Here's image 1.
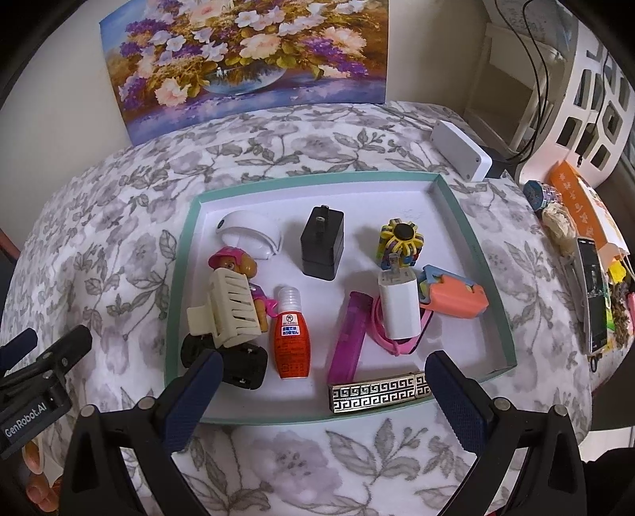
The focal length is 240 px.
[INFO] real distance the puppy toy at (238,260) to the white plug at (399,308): 13.2 cm
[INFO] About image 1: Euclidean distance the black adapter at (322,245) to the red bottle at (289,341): 7.7 cm
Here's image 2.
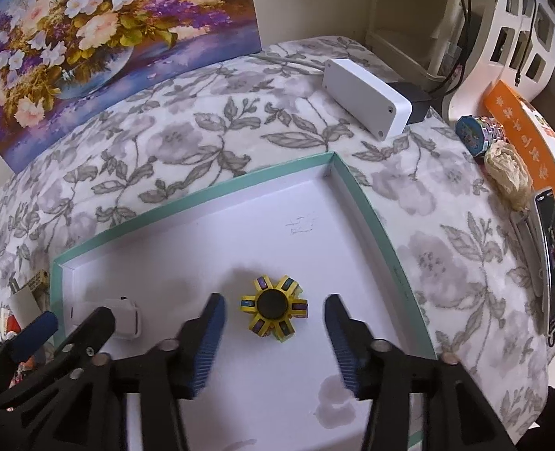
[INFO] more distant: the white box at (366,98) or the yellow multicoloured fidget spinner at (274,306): the white box
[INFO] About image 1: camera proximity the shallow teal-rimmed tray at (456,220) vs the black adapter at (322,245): the black adapter
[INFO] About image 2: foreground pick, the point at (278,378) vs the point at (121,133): the point at (278,378)
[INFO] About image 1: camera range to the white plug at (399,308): 16.0 cm
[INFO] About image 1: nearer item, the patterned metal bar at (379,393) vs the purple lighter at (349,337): the patterned metal bar
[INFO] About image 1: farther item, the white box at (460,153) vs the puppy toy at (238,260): the white box
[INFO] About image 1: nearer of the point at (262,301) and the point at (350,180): the point at (262,301)
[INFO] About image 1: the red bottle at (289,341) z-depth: 17.9 cm
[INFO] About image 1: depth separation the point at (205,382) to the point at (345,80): 27.3 cm
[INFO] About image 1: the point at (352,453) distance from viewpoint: 15.7 cm
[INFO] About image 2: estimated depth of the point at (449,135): 24.0 cm
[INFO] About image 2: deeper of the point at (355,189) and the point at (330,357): the point at (355,189)
